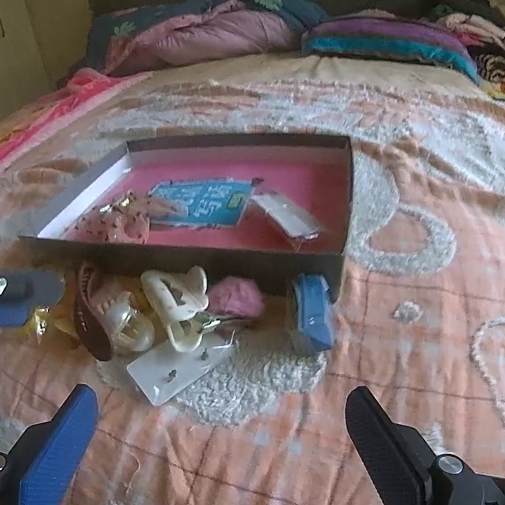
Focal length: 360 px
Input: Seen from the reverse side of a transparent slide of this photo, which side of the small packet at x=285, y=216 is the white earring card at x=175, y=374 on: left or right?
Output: right
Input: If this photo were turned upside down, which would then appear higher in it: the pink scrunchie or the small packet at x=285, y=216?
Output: the pink scrunchie
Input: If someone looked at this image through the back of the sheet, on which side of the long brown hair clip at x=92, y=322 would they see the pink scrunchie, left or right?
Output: left
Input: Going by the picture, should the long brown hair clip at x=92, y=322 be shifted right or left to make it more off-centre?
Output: left
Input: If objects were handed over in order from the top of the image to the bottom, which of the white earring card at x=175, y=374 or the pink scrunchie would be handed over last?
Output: the white earring card
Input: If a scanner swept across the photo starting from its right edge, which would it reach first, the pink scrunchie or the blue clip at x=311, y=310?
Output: the blue clip
